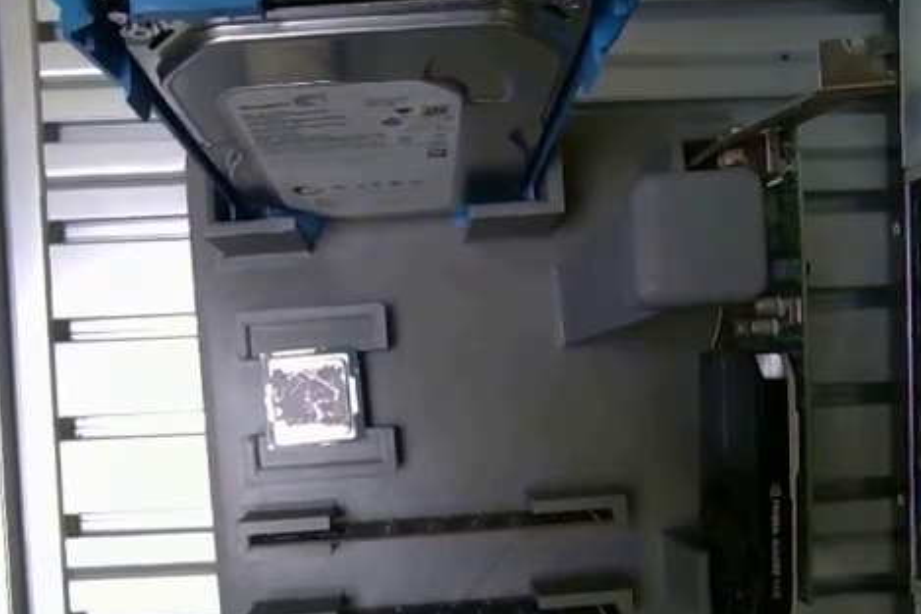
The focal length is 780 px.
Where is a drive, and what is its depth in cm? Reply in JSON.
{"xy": [368, 110], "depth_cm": 19.9}
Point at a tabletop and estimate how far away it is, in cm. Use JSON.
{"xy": [120, 456], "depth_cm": 31.3}
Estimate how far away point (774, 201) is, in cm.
23.7
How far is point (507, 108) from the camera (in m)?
0.205
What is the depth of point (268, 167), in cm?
23.4
